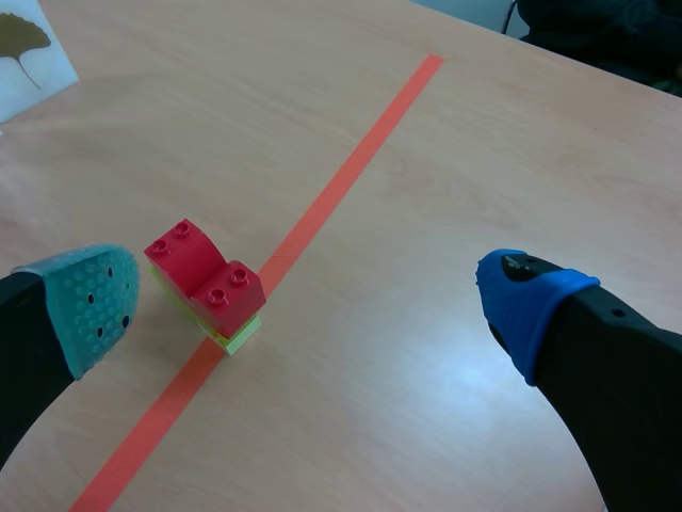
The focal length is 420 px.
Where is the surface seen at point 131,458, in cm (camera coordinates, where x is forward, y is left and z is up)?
(27.1, 14.2, -13.4)

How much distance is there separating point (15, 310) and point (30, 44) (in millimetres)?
446

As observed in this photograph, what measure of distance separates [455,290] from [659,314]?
6.98 inches

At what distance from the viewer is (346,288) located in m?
0.344

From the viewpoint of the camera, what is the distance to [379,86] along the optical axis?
1.544 ft

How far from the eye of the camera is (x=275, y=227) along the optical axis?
0.368 m

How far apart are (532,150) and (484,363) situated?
0.242 metres

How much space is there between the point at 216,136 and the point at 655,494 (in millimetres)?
425

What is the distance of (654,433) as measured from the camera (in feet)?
0.212

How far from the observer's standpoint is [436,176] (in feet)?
1.346

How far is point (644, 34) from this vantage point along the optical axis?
0.632m

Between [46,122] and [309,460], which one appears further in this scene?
[46,122]

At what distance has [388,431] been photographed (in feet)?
0.958

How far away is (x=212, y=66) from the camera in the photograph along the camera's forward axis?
18.45 inches

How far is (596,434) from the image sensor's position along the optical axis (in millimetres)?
77

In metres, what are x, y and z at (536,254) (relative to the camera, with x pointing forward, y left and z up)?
(0.373, -0.170, 0.000)

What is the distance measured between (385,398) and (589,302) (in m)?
0.243

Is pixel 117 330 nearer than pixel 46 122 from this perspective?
Yes

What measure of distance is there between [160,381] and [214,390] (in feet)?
0.131

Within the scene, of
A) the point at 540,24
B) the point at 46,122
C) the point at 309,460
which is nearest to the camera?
the point at 309,460

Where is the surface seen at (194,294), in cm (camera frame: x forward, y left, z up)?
(23.7, 8.7, -2.3)

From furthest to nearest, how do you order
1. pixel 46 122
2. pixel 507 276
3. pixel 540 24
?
pixel 540 24, pixel 46 122, pixel 507 276
